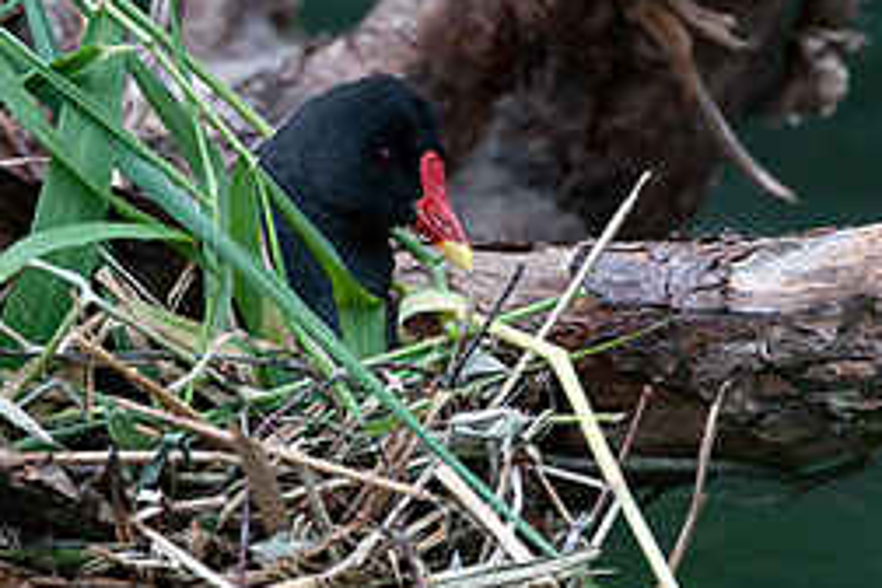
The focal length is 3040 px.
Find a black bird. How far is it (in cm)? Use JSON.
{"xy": [316, 166], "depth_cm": 151.8}
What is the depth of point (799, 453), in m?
1.464
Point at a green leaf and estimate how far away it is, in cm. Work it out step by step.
Position in the image: (68, 204)
Edge pixels: (33, 341), (110, 57)
Size in the image = √((110 - 33)² + (341 - 57)²) = 294 px
Real size ≈ 13.0 cm
Depth = focal length × real size / size in the image = 3040 × 13.0 / 294 = 134.4 cm
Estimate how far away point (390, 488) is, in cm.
125.4
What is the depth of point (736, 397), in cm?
145.0
